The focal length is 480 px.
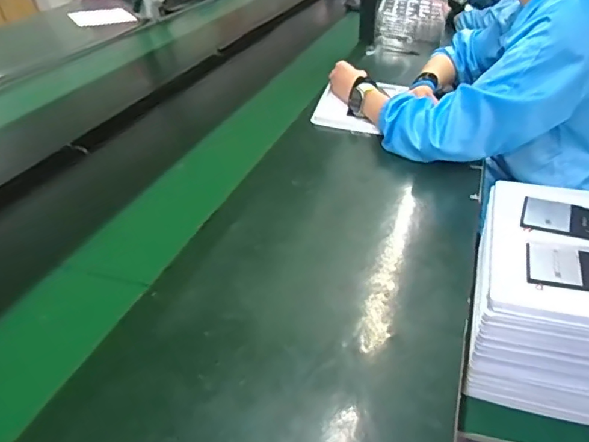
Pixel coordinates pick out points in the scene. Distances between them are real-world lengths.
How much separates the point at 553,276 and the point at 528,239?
3.54 inches

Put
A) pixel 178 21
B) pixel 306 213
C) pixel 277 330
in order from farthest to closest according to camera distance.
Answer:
pixel 178 21
pixel 306 213
pixel 277 330

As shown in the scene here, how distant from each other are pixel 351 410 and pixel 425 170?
535 millimetres

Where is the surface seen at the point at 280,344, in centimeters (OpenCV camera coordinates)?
(-1.5, 14.2, 54.6)

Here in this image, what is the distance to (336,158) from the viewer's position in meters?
0.91

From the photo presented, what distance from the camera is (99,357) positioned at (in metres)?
0.53

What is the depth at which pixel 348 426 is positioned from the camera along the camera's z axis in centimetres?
45.4

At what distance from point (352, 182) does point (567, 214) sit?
37.1 centimetres

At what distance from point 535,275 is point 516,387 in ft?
0.61

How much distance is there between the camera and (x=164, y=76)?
5.642ft

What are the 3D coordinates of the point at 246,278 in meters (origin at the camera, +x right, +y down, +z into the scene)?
(-0.061, 0.076, 0.640)

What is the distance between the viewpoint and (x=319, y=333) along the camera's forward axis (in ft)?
1.83

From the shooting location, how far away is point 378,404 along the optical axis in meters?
0.47

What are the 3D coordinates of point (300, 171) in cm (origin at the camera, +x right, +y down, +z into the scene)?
(1.3, -8.4, 86.6)

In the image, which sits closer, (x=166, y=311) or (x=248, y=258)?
(x=166, y=311)

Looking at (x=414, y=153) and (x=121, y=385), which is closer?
(x=121, y=385)

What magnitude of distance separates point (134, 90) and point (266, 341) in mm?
1450

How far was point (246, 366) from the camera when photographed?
521mm

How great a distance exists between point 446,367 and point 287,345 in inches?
7.17

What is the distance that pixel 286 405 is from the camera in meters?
0.47

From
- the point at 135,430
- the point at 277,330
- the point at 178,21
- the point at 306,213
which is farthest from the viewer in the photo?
the point at 178,21

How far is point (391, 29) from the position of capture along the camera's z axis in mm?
1497

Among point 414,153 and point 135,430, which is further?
point 414,153
